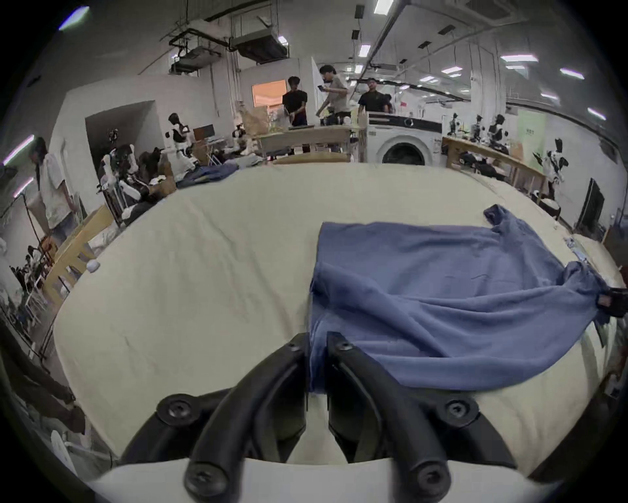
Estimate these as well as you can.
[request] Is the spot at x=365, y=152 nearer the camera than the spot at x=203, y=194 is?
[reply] no
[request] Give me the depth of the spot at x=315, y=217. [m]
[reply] 0.396 m
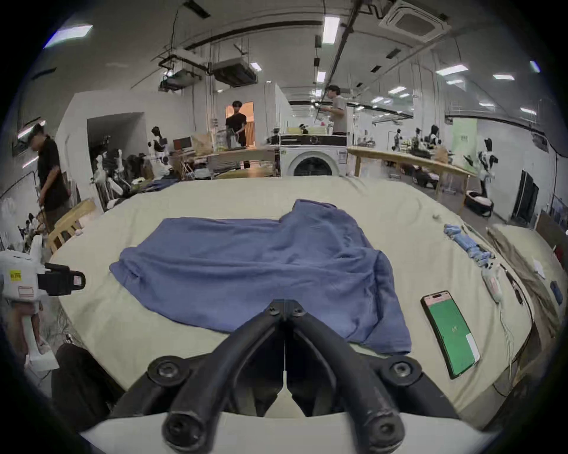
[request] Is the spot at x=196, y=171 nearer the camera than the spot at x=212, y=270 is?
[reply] no
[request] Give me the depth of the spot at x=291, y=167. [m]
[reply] 1.419 m
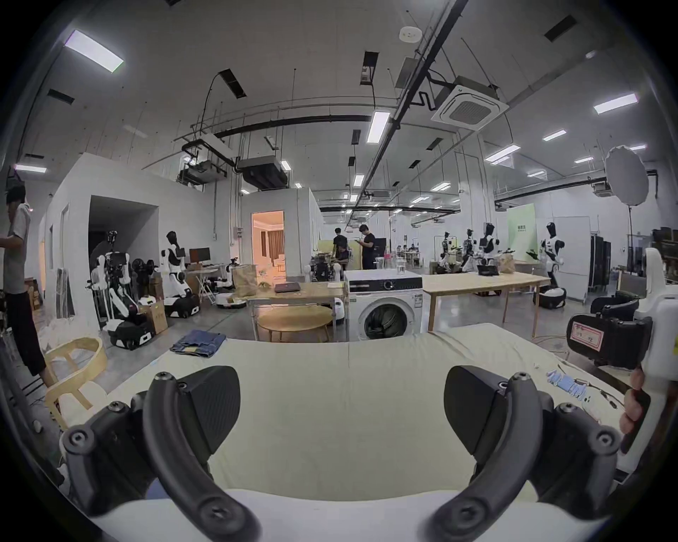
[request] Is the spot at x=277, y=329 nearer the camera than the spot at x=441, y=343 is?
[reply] no
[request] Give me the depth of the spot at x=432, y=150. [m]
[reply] 6.822 m
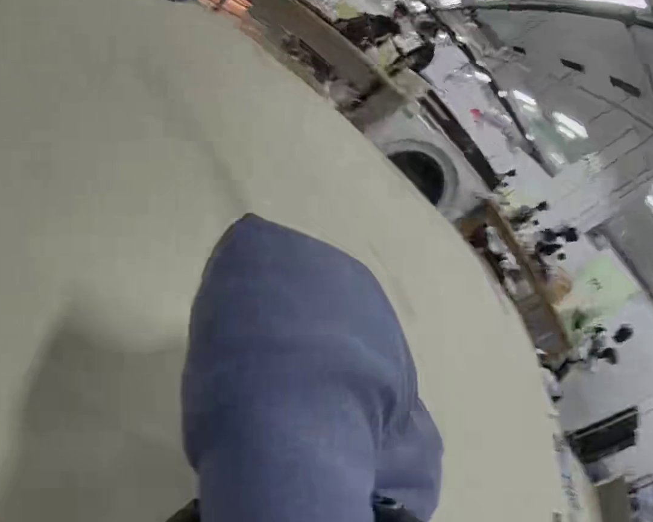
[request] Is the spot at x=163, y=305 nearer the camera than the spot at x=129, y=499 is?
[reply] no
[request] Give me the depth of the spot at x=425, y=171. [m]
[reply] 1.517 m
